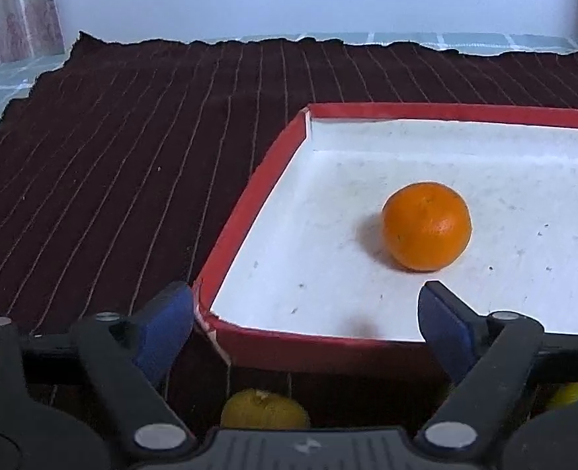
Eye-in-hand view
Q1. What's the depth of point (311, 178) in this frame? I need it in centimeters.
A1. Roughly 31.0 centimeters.

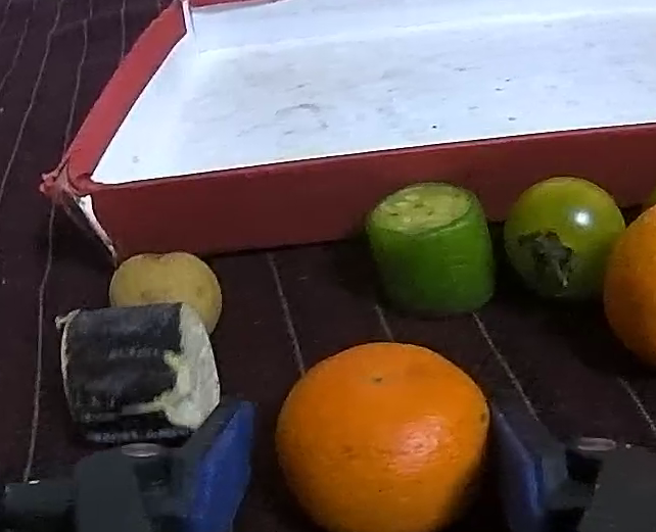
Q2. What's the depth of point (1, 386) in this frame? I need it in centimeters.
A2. Roughly 20.2 centimeters.

